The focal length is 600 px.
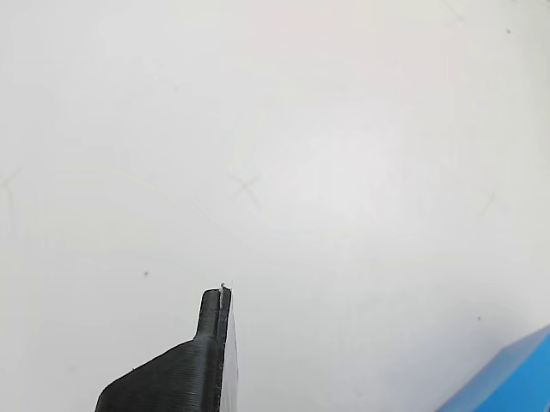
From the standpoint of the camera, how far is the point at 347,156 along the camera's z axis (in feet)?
0.809

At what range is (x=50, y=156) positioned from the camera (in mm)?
235

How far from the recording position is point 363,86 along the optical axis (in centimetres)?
26.1

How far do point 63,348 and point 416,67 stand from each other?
20.0 centimetres

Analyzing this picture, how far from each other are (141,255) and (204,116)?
6.6cm

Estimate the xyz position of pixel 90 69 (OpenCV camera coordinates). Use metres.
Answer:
(-0.093, -0.064, 0.253)

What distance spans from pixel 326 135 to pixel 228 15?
0.261ft

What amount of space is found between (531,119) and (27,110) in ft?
0.786

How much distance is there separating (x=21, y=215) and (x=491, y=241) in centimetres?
19.8

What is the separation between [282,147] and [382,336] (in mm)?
88

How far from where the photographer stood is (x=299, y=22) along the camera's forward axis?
273mm

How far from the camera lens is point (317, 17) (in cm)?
27.5

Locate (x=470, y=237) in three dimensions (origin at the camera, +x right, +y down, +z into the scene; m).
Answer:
(0.074, 0.012, 0.236)

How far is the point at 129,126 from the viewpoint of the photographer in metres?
0.243

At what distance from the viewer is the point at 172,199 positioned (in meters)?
0.232

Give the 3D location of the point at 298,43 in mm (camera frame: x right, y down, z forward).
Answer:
(4, -77, 268)

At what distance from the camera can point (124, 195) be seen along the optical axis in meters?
0.231

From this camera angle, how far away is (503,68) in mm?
275
